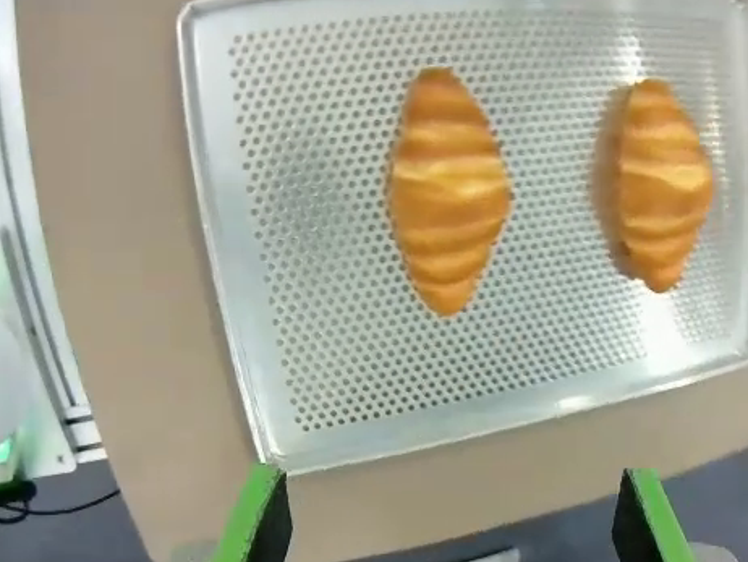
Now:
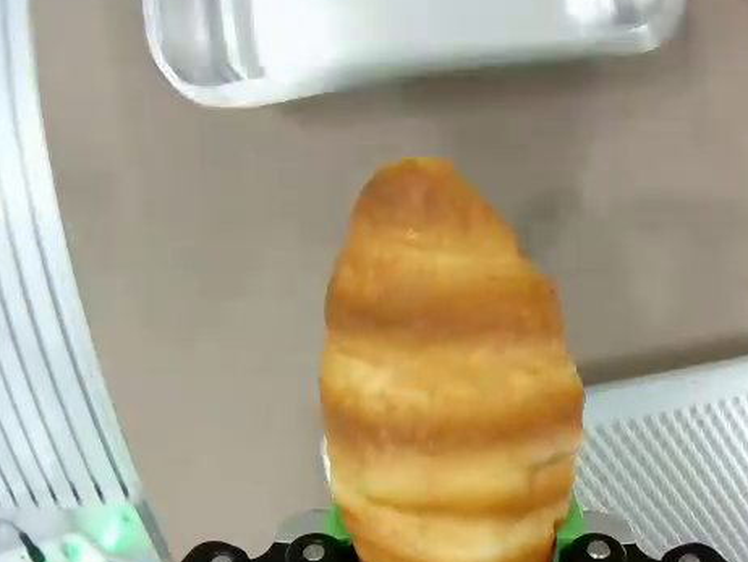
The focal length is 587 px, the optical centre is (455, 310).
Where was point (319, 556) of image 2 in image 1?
on the gripper
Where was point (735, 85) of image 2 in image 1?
out of view
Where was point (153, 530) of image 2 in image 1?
[10, 262]
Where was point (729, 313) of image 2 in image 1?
out of view
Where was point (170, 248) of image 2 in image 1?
out of view
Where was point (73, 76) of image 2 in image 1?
out of view
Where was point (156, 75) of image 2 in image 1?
out of view
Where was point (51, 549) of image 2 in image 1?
out of view
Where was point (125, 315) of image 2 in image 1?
out of view
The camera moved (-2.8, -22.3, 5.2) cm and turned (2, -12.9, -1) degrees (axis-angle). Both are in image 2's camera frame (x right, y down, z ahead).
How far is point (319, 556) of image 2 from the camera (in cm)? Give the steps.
Same point in image 1: it moves with the camera, so can't triangulate
Estimated depth ≈ 9.9 cm
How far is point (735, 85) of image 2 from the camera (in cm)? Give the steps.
Same point in image 1: out of view, so can't triangulate
Estimated depth ≈ 23.3 cm
